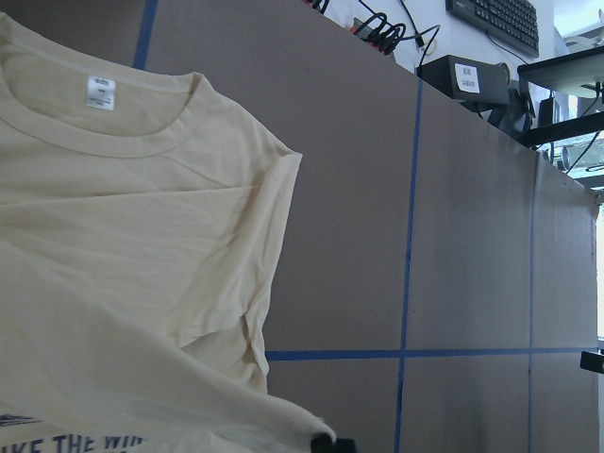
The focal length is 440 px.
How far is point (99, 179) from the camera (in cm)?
35.2
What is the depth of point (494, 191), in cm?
78.5
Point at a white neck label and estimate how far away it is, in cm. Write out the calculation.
Location: (101, 89)
Endpoints: (99, 108), (102, 77)
Span in the image = √((102 - 99)² + (108 - 77)²) = 31 px
Real span ≈ 2.6 cm
Distance = focal length · real span / span in the image = 440 · 2.6 / 31 = 36.9 cm
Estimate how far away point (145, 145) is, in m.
0.38
